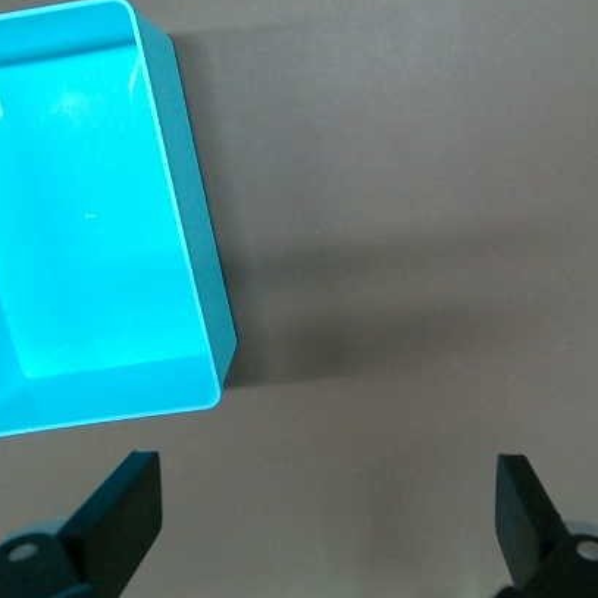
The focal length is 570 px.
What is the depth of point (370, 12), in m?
0.489
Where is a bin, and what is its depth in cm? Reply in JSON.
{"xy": [56, 207], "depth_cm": 52.8}
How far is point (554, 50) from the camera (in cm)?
49.5
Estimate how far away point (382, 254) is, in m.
0.538
